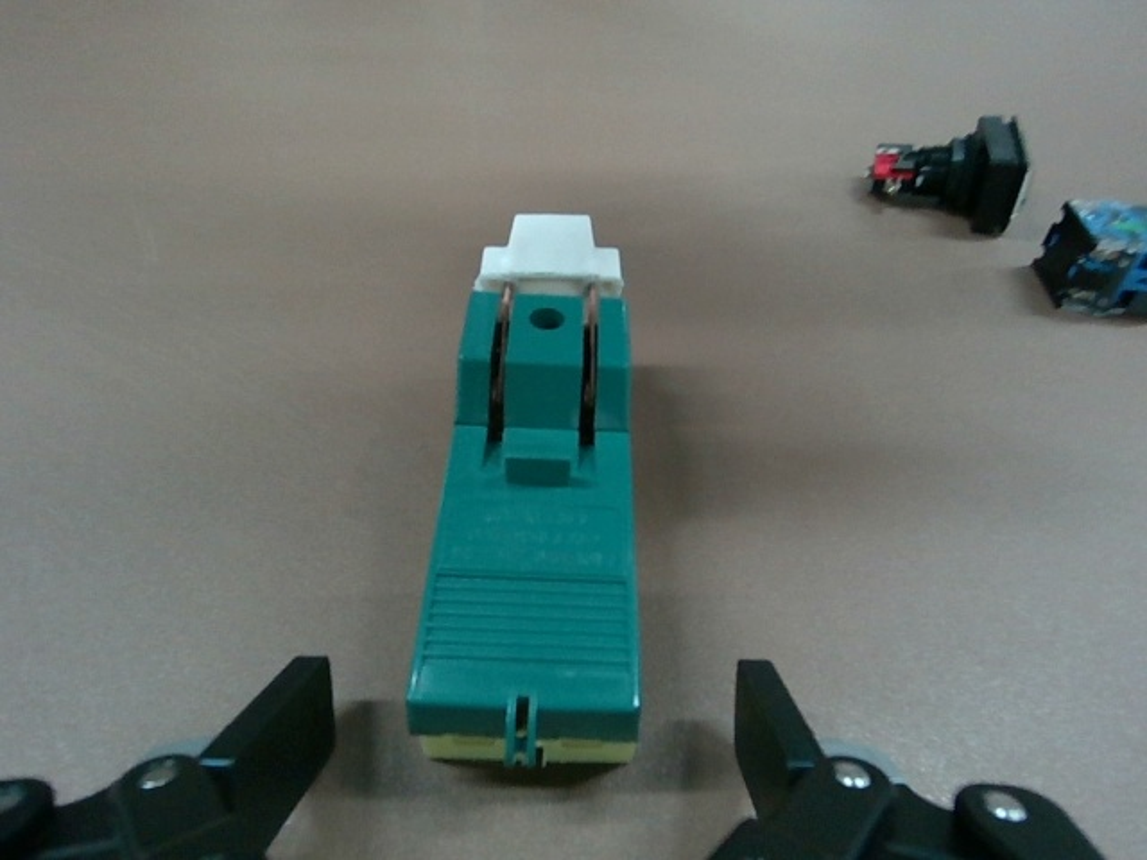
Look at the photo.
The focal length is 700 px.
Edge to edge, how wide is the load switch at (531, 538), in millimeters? About 43 millimeters across.
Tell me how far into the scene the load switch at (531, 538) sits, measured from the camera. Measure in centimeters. It's roughly 15.0 centimeters from the lens.
